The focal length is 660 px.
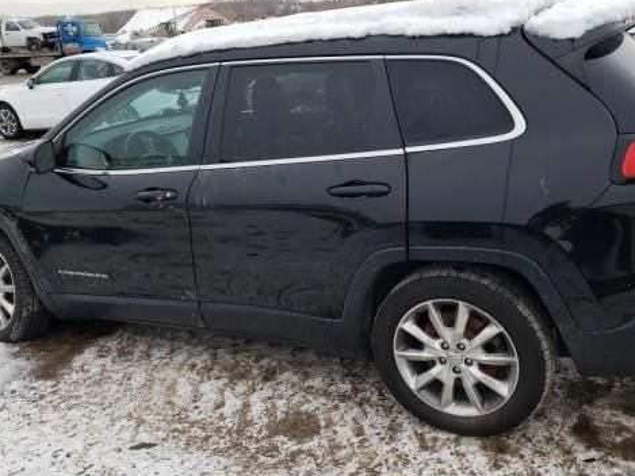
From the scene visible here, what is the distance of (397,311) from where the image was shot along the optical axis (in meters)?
2.87

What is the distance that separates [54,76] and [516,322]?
11.5m

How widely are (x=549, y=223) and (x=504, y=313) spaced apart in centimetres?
41

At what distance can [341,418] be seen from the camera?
313 centimetres

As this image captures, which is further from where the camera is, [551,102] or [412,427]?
[412,427]

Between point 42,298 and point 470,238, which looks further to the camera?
point 42,298

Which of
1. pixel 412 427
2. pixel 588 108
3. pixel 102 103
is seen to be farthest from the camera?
pixel 102 103

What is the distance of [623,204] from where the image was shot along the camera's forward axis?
243 centimetres

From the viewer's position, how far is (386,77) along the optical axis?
9.36 ft

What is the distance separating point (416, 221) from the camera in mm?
2730

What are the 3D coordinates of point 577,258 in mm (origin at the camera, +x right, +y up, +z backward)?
(995, -80, -2523)

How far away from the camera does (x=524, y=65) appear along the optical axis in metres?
2.60

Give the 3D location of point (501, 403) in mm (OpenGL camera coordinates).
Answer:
(785, -707, -2799)

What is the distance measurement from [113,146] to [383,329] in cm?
181

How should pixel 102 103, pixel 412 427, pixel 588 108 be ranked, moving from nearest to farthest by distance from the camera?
pixel 588 108
pixel 412 427
pixel 102 103

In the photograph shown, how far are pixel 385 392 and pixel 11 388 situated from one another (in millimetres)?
2062

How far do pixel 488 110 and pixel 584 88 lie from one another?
14.3 inches

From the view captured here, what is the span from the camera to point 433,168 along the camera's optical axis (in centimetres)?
271

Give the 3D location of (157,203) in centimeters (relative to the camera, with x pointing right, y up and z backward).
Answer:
(-81, 17, -335)

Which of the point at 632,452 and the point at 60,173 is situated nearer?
the point at 632,452

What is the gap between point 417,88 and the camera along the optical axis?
9.17 ft

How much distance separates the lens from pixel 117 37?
45.9 metres

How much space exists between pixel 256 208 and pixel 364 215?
545mm
